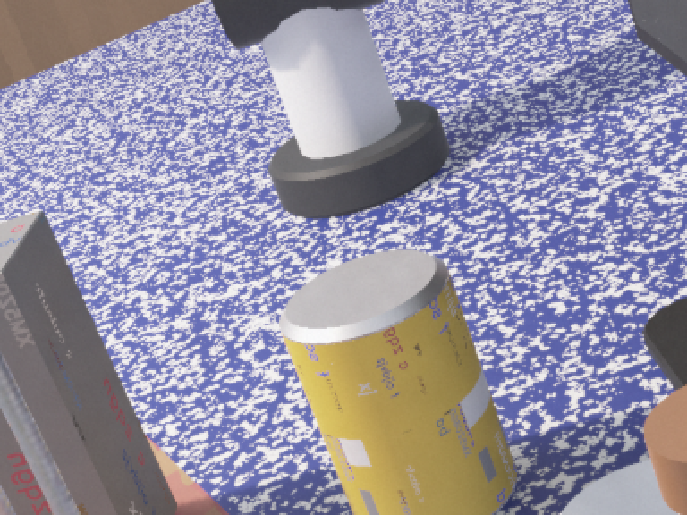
Q1. Given 500 mm, is the point at (560, 61) nearer the camera than that?
A1. no

Q2. Do you think the can at (399, 397) or the point at (106, 84) is closer to the camera?
A2. can at (399, 397)

Q3. Tell me the distance between the camera and the box at (56, 396). (Unit: millimeters) Roughly is fine. Digits only.
A3. 653

Q4. As seen in the photo, which lies farther from the camera: the point at (333, 430) or the point at (13, 426)?
A4. point at (333, 430)

Q5. how far is the point at (13, 426) from the point at (333, 430) in real life
(Unit: millimeters) Roughly is fine. Digits only.
A5. 198

Q6. What's the distance from my viewpoint to the point at (340, 408) in millimeters? Roughly is fine. Digits only.
A6. 622

Q7. depth of the point at (111, 417)
(Unit: millimeters) Roughly is fine. Digits only.
A7. 701

